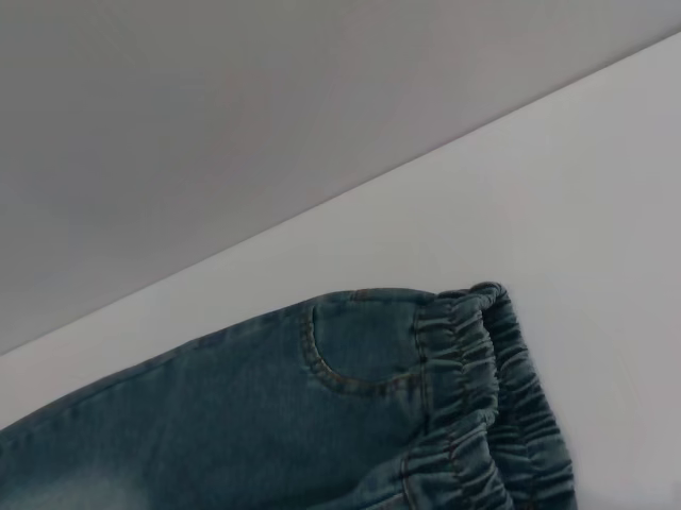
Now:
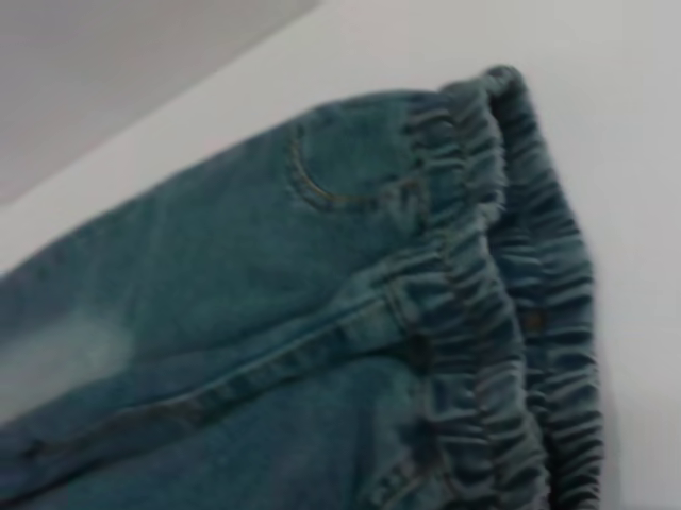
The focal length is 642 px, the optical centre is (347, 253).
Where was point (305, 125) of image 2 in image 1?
[319, 312]
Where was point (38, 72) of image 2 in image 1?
[73, 242]
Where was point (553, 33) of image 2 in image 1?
[529, 255]
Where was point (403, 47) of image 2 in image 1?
[403, 247]
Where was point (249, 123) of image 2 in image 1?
[264, 298]
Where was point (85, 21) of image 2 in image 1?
[124, 205]
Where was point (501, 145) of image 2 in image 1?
[493, 353]
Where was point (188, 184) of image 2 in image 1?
[208, 353]
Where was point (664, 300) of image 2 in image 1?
[629, 505]
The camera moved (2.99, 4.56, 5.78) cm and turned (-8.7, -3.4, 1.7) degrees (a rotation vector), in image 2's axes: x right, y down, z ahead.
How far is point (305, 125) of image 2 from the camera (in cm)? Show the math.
Match in image 1: (319, 312)
Lens distortion: small
Corrected for the turn = (319, 312) rotated by (8.7, 3.4, -1.7) degrees = (358, 215)
Disparity in y = 215 - 125 = 90 px
Pixels from centre = 215 - 253 = -38 px
Depth = (focal length * move down - pixels from centre * move ahead) / disparity = (642 * 4.56 - (-38) * 5.78) / 90 = (2927.52 - (-219.64)) / 90 = 3147.16 / 90 = 35.0 cm
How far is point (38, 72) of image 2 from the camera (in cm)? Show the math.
Match in image 1: (73, 242)
Lens distortion: small
Corrected for the turn = (73, 242) rotated by (8.7, 3.4, -1.7) degrees = (112, 152)
Disparity in y = 152 - 72 = 80 px
Pixels from centre = 152 - 253 = -101 px
Depth = (focal length * move down - pixels from centre * move ahead) / disparity = (642 * 4.56 - (-101) * 5.78) / 80 = (2927.52 - (-583.78)) / 80 = 3511.3 / 80 = 43.9 cm
